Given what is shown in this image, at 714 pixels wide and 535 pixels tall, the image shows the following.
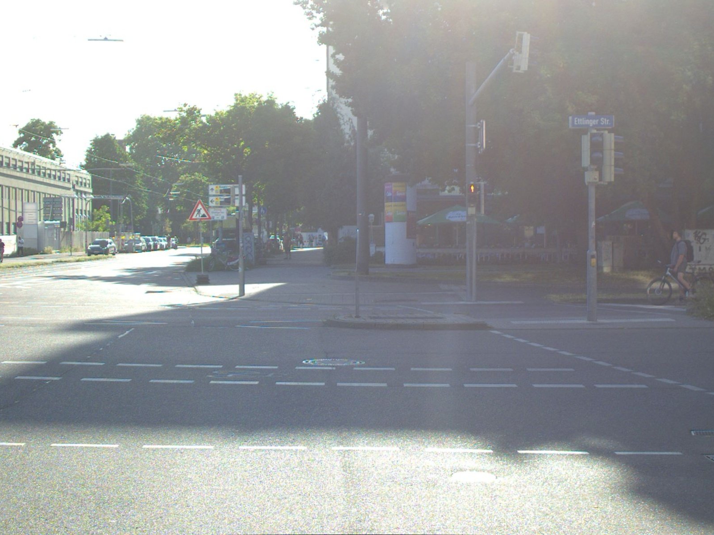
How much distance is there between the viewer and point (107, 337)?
22.4 metres

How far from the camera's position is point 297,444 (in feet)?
38.7

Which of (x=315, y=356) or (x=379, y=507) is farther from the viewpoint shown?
(x=315, y=356)

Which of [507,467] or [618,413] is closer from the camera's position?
[507,467]

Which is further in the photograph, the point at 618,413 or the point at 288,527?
the point at 618,413

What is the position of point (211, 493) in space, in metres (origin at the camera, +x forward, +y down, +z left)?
(9.45, 1.39, 0.90)

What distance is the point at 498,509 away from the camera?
29.7 feet

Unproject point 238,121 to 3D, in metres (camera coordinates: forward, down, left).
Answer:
(77.13, -7.31, 5.97)

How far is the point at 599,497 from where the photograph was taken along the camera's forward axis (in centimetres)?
957

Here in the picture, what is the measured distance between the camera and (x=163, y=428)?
41.5 ft

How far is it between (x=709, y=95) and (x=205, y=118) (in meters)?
40.8

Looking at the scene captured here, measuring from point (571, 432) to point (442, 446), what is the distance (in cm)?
147

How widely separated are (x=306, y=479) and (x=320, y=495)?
2.14ft

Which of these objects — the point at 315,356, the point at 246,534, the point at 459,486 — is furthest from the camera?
the point at 315,356

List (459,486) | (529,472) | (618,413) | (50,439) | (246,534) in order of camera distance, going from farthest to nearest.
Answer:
(618,413), (50,439), (529,472), (459,486), (246,534)

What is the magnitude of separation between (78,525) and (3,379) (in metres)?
8.26

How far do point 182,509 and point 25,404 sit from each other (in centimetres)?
562

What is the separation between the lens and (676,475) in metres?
10.6

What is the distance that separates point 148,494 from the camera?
9.34 meters

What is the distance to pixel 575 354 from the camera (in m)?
20.1

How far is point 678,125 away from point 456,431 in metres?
33.3

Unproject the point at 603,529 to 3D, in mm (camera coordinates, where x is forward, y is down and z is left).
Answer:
(8567, 1457, -1382)

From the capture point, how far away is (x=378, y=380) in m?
17.0
